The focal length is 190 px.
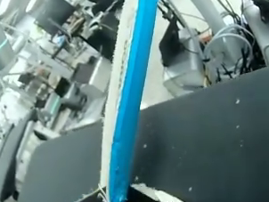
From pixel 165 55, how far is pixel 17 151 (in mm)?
1082

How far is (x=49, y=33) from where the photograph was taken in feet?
6.987

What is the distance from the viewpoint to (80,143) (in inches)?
14.56

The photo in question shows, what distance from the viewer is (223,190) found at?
0.454ft

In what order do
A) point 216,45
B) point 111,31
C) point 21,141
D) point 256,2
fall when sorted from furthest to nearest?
point 111,31 > point 21,141 > point 216,45 > point 256,2

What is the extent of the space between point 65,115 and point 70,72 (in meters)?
0.923

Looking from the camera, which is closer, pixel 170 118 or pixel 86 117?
pixel 170 118

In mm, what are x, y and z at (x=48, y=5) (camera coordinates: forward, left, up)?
(1815, 951, 1133)

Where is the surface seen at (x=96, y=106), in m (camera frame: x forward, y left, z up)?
(1.986, 0.402, -0.055)

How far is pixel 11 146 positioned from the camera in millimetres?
1263

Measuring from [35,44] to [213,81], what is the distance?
1810 mm

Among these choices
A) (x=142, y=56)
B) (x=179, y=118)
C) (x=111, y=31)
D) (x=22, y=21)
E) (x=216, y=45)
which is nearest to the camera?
(x=142, y=56)

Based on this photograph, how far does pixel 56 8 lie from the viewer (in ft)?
6.068

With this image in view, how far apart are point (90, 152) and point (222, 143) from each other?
235 millimetres

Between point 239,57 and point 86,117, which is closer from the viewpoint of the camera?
point 239,57

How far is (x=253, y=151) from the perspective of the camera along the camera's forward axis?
0.139 meters

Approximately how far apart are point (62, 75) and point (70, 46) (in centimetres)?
37.0

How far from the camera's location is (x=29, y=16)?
179.83 inches

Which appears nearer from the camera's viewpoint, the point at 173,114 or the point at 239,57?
the point at 173,114

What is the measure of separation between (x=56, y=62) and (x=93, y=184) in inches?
79.82

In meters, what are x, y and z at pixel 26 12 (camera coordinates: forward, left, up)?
(4.484, 3.104, 2.762)

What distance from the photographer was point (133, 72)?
0.259ft

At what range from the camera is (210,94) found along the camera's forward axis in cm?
20.9
